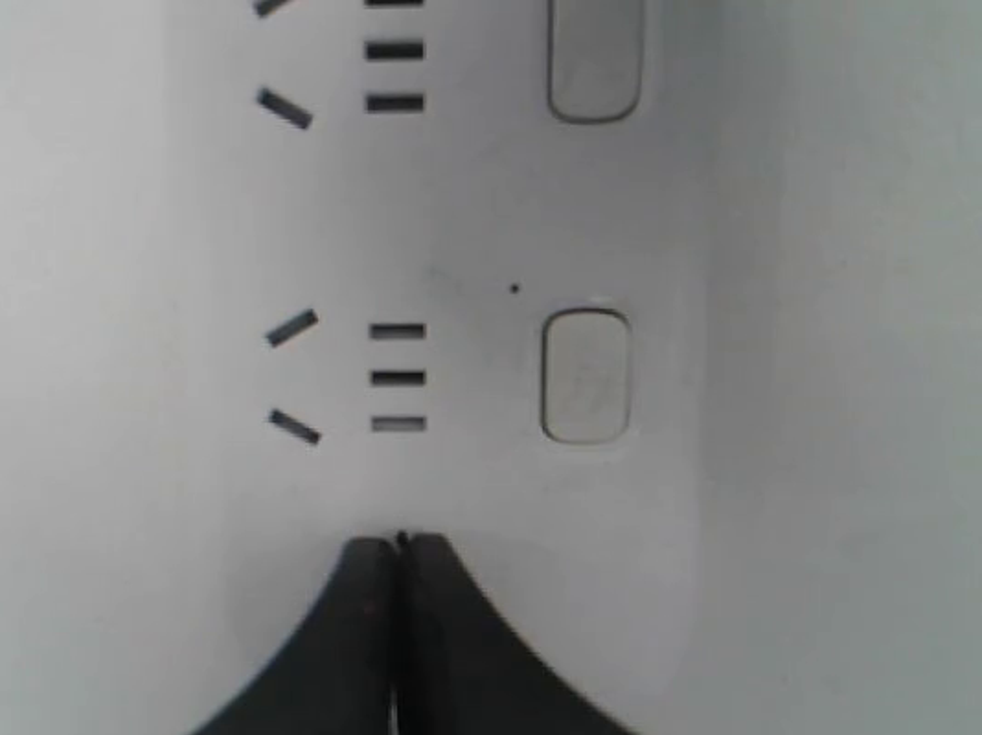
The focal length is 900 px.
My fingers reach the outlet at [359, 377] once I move 0.2 inches left, 1.2 inches up and 0.7 inches forward.
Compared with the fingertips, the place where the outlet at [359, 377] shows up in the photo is higher.
